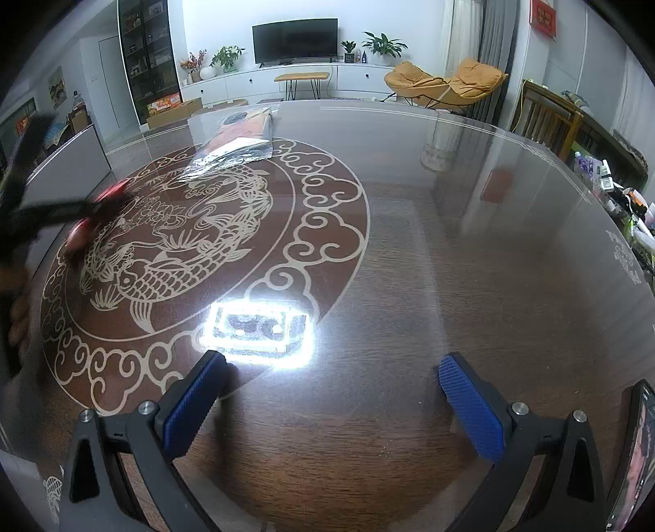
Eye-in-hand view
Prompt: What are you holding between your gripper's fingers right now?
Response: Nothing; the gripper is open and empty.

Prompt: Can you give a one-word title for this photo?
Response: Tabletop

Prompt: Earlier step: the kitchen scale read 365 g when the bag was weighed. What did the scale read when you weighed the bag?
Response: 365 g

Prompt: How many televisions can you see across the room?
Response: There is one television.

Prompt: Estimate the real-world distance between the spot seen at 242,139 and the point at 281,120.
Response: 11.9 cm

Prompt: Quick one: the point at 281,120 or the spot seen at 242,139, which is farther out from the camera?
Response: the point at 281,120

